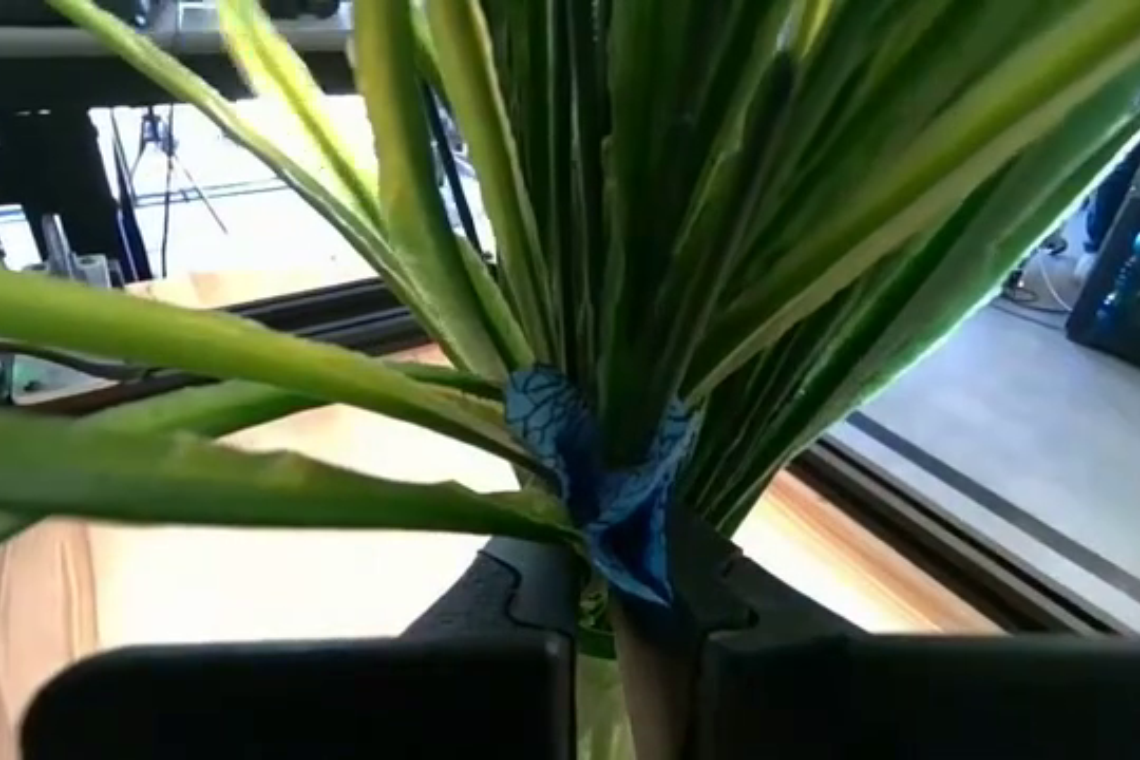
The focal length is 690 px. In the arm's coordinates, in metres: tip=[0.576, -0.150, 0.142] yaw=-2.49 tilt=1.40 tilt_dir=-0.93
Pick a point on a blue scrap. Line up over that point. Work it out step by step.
Blue scrap: pixel (592, 469)
Spot straight below the gripper: (603, 497)
Error right in the image ≈ -0.003 m
Error up in the image ≈ -0.011 m (as if seen from straight overhead; perspective puts the point's pixel above the landing spot)
Image right, in the arm's axes = (cos(yaw), sin(yaw)) = (cos(-2.49), sin(-2.49)) = (-0.795, -0.606)
Image up, in the arm's axes = (-sin(yaw), cos(yaw)) = (0.606, -0.795)
Move = error right × image right + error up × image up = -0.003 × (-0.795, -0.606) + (-0.011) × (0.606, -0.795) = (-0.004, 0.011) m
Target = tip + move = (0.576, -0.150) + (-0.004, 0.011) = (0.572, -0.139) m
Length of the move = √((-0.004)² + 0.011²) = 0.012 m
Lined up to begin with (within 0.02 m)? 0.012 < 0.02, so yes
